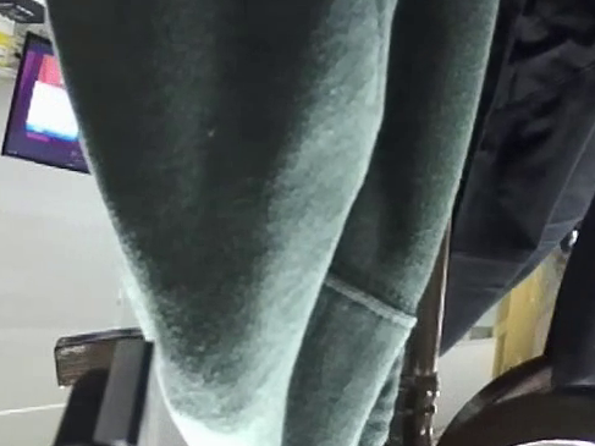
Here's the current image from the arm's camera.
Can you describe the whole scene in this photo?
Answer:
Dark green fabric, apparently a garment, hangs close to the camera and fills much of the view. Behind it are a dark wooden post, some black fabric on the right, and a lit screen at the upper left. A pale surface shows in the background.
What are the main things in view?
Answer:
Green garment, black fabric, dark wooden post, lit screen
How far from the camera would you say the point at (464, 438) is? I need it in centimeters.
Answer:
35.2 centimetres
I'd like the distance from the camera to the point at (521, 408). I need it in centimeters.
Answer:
35.3 centimetres
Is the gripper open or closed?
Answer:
Can't tell; the jaws aren't clearly visible
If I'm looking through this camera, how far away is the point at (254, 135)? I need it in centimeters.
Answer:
16.6 centimetres
